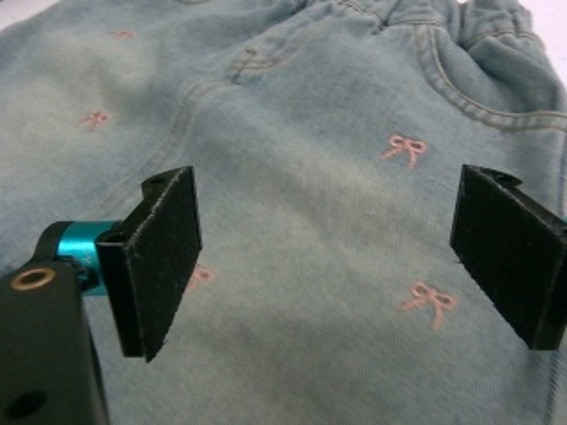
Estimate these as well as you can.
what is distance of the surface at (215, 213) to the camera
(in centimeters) 17.9
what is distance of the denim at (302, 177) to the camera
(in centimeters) 17.1
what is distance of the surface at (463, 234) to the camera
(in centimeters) 11.1
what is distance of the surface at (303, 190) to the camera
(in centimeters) 16.9
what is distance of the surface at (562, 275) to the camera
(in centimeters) 7.4
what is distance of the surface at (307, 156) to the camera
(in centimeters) 17.4
